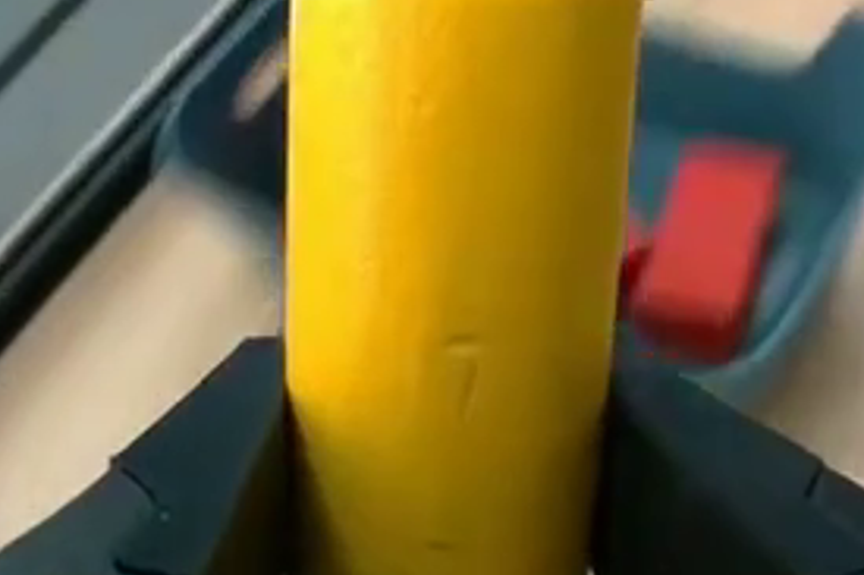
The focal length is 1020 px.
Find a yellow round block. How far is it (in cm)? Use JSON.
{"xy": [460, 278], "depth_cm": 7.9}
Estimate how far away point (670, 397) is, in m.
0.090
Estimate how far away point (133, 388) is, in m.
0.376
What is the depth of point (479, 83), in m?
0.076
